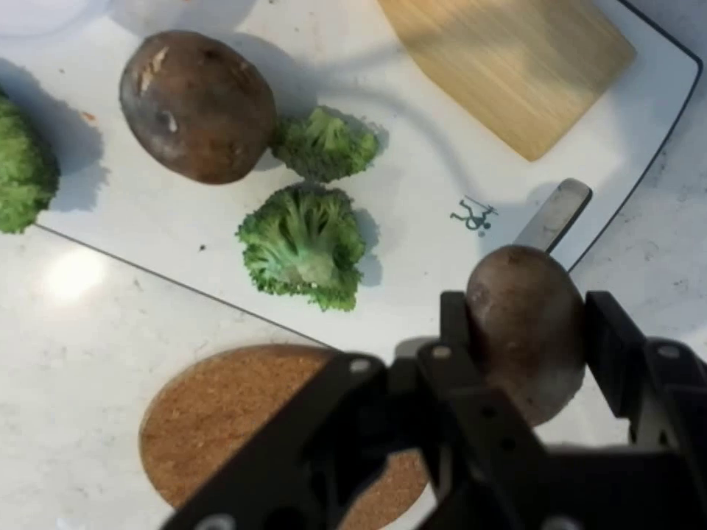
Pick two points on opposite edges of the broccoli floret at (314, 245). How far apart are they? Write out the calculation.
True size ~ 5.4 cm
Edge pixels: (240, 225), (362, 258)
Size in the image = sqrt((362 - 240)**2 + (258 - 225)**2) = 126 px
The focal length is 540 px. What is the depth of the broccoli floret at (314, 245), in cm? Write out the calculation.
Depth = focal length * true size / size in the image = 540 * 5.4 / 126 = 23.1 cm
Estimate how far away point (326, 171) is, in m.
0.215
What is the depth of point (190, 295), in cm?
27.6
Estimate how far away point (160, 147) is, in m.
0.187
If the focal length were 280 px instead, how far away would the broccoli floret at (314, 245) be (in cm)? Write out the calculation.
Depth = focal length * true size / size in the image = 280 * 5.4 / 126 = 12.0 cm
